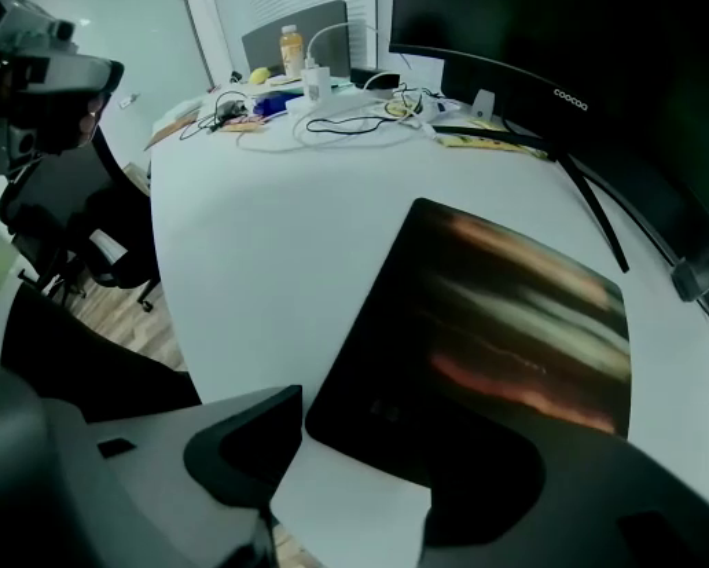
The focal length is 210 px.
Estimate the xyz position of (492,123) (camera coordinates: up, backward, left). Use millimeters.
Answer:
(304, -290, -254)

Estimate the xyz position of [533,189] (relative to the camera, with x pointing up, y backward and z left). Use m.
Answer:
(0.117, -0.191, -0.215)

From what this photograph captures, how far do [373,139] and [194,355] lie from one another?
0.309 meters

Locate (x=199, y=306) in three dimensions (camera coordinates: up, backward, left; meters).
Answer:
(-0.016, -0.142, 0.121)

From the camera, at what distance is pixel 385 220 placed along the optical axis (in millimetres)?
171

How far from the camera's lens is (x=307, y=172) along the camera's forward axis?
218mm

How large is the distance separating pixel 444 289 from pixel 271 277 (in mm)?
125

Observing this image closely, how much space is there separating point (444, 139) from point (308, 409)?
1.125 ft

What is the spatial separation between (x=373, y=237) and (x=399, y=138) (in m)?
0.191

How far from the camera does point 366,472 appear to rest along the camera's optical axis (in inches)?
3.33

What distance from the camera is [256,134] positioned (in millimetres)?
303

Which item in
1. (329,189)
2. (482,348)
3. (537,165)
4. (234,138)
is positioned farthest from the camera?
(234,138)

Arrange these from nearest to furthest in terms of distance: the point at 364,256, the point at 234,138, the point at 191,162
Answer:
the point at 364,256, the point at 191,162, the point at 234,138

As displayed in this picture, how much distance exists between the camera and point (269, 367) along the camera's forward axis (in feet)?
0.385

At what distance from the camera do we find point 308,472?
8.6 cm

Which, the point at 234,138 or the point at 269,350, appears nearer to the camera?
the point at 269,350

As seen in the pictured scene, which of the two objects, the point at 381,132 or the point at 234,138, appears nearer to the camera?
the point at 381,132

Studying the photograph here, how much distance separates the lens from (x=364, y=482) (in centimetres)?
8.2

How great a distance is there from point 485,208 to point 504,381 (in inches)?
6.14

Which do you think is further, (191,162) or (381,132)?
(191,162)

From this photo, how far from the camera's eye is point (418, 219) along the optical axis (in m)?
0.170

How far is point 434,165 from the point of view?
8.38 inches

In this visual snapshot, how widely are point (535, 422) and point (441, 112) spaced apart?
0.438m
